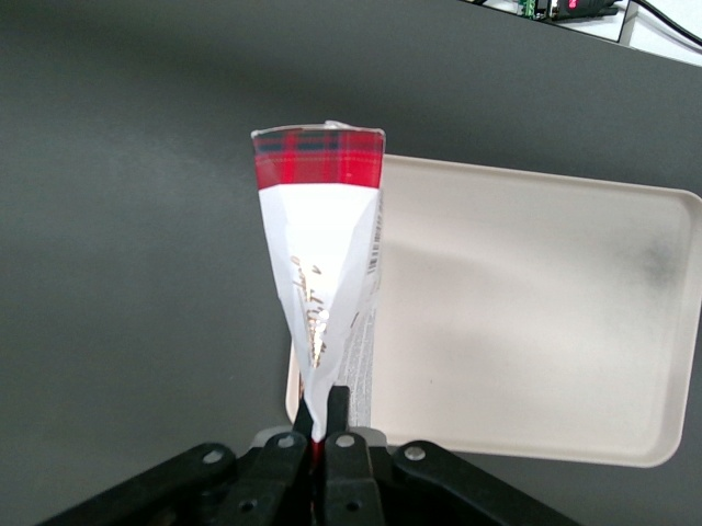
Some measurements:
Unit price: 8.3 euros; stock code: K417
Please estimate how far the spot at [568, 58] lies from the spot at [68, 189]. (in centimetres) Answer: 47.8
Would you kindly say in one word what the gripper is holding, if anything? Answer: Package
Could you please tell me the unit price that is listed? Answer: The listed unit price is 8.3 euros.
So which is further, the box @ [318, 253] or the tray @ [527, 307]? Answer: tray
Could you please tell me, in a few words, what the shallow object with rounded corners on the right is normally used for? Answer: Holding or carrying items
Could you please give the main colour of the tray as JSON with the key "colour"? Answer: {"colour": "beige"}
